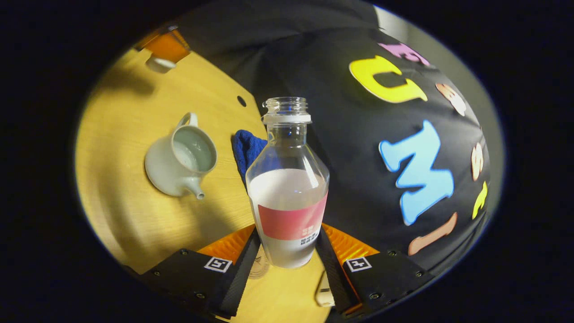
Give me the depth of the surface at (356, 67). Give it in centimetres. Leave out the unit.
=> 43.3
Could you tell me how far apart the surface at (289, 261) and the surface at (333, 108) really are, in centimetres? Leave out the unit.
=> 52.3
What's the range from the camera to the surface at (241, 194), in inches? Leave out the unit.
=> 10.9
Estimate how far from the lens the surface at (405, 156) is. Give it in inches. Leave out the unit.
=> 14.7
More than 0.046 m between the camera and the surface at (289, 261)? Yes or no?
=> Yes
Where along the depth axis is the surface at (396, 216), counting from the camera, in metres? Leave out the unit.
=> 0.362
